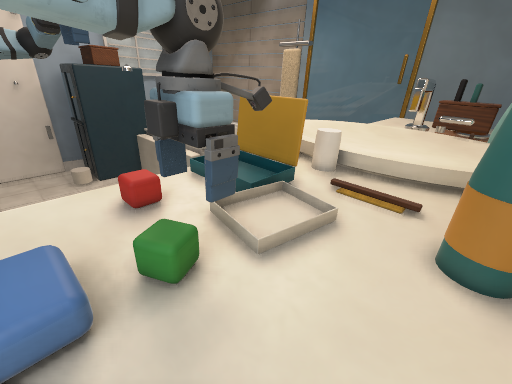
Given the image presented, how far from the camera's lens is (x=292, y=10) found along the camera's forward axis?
9.684 feet

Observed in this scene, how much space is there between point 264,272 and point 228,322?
8.3cm

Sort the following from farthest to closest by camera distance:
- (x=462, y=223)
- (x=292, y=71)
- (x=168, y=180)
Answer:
(x=292, y=71) > (x=168, y=180) > (x=462, y=223)

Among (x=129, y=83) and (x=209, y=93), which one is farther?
(x=129, y=83)

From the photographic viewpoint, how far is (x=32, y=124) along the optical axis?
2.69 meters

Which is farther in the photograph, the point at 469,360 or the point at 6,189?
the point at 6,189

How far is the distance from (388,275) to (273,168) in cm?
39.5

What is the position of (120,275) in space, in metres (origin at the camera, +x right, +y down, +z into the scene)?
(-0.167, 0.103, 0.302)

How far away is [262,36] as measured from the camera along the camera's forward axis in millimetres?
3330

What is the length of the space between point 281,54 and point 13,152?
3.31m

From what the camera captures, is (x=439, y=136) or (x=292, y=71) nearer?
(x=439, y=136)

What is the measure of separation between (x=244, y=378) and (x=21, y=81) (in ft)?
11.78

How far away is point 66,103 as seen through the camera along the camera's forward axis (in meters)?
2.88

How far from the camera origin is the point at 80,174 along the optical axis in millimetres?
2659

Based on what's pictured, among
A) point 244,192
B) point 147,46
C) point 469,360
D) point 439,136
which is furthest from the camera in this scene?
point 147,46

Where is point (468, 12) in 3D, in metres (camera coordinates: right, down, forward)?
(1.729, -1.461, 1.990)

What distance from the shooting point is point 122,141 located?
113.53 inches

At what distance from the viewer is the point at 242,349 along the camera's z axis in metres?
0.23

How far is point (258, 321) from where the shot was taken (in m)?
0.25

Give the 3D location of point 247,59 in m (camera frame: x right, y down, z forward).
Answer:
(-0.125, -1.955, 3.608)

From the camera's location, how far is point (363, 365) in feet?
0.72

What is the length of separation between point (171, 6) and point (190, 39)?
0.03m

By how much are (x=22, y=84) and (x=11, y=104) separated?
235 millimetres
